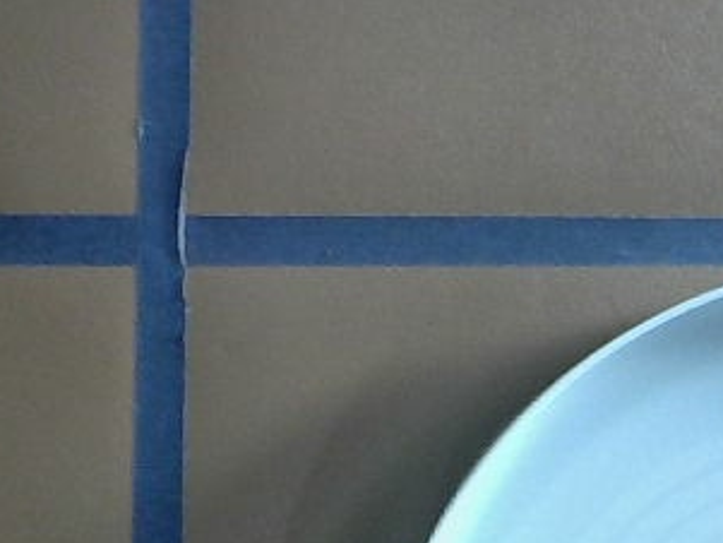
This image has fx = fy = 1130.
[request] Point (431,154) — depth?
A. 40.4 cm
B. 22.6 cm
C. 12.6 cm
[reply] B
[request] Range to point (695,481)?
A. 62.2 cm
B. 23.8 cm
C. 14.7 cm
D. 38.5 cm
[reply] B
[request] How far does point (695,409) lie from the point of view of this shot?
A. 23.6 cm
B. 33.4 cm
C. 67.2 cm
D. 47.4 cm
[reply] A
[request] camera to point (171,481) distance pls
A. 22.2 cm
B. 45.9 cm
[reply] A
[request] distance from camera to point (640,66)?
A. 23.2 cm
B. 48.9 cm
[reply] A
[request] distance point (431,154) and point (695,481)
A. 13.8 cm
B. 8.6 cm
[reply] B
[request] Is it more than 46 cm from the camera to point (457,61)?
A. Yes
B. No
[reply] B
